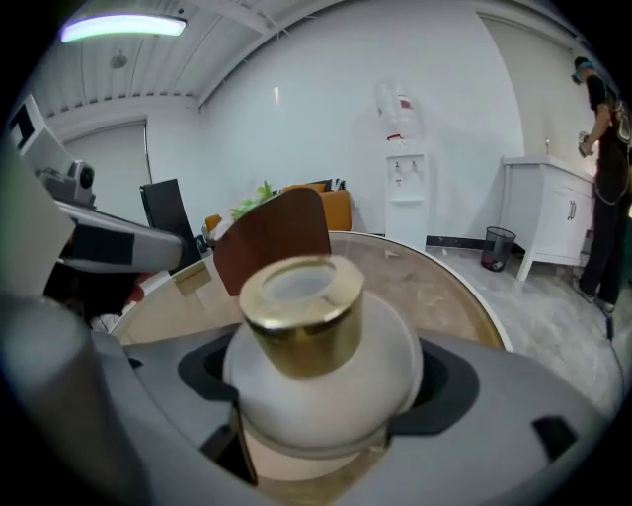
Q: In this picture, how far from the camera is the point at (456, 231), in meters?
A: 1.06
Q: Would you say the point at (370, 186) or the point at (415, 139) is farther from the camera?
A: point at (370, 186)
Q: What's the z-distance of the point at (309, 158) from the camera, in meters?
A: 1.46
Q: How far off is the point at (283, 124) from whoever took this picture, in meters?
A: 1.39
